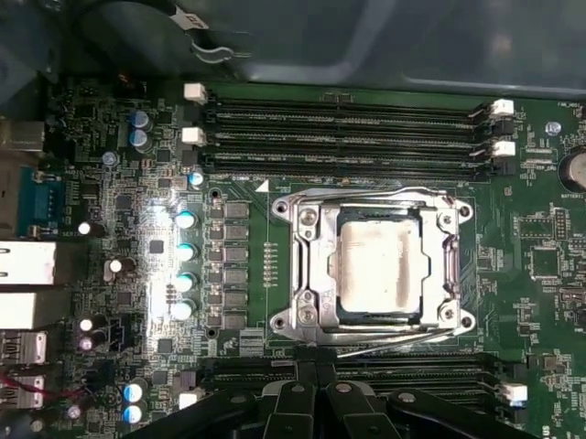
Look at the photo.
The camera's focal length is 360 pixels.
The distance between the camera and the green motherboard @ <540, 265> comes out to 19 centimeters.
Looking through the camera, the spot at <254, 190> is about 18 centimeters away.
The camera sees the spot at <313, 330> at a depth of 18 centimeters.
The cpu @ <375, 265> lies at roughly 18 centimeters from the camera.
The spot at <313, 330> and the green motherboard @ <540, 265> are 13 centimeters apart.
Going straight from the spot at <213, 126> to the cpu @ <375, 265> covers 10 centimeters.
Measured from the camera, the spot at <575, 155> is 19 centimeters away.
